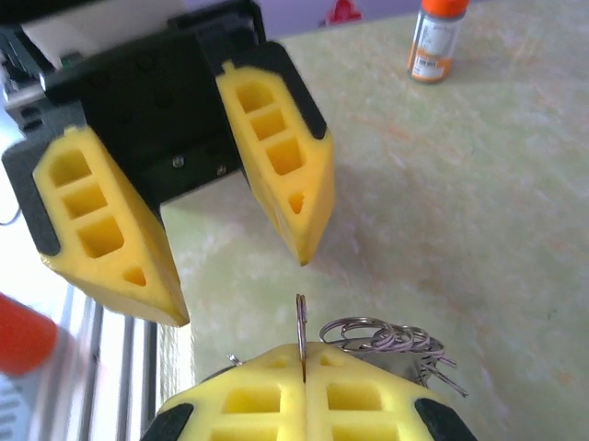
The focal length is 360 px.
Between point (498, 23) and point (179, 318), the one more in the foreground is point (179, 318).
The Euclidean distance from point (71, 289) to point (121, 46) measures three hundred six millimetres.
Looking through the camera, point (121, 46) is about one hundred seventeen millimetres away.
In terms of distance to the camera, between point (71, 289) and point (162, 297) the larger belongs to point (71, 289).
The image puts point (460, 73) at a depth of four hundred eighty-six millimetres.
The range from the camera to point (39, 351) is two hundred ninety-six millimetres.
distance from point (460, 73) to point (162, 297) is roughly five hundred twenty millimetres
